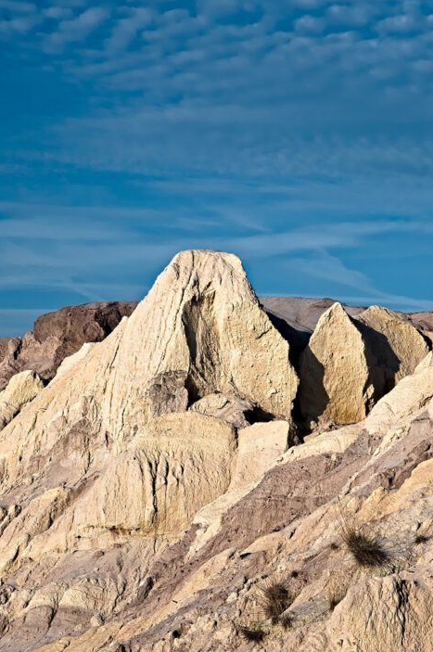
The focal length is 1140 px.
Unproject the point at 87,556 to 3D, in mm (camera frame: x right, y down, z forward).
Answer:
(-3072, 5504, 27102)

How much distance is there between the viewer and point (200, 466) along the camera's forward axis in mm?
27924

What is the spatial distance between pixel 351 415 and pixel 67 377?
9569 mm

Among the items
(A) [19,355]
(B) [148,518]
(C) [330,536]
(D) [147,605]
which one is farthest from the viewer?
(A) [19,355]

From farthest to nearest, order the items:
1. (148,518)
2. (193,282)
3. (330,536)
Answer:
(193,282) > (148,518) > (330,536)

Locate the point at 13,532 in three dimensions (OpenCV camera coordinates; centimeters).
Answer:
(-534, 544, 2990)

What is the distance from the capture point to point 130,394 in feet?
104

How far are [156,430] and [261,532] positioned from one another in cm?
585

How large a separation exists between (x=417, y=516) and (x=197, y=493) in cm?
1107

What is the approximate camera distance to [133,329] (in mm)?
32925

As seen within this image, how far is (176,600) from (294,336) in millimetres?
13974

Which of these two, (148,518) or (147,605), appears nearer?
(147,605)

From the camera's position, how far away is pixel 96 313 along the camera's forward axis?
4486cm

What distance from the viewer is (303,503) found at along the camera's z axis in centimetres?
2373

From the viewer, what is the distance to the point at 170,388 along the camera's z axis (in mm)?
30670

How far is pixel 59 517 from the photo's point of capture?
29.1 meters

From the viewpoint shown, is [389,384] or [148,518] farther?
[389,384]

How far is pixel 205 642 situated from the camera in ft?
57.9

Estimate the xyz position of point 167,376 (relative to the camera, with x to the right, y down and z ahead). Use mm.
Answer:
(-1330, 1356, 30862)

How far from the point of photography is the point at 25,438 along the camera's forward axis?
113ft

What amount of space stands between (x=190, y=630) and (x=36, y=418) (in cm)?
1726

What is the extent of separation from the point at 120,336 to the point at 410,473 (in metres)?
14.8

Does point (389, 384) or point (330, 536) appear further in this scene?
point (389, 384)
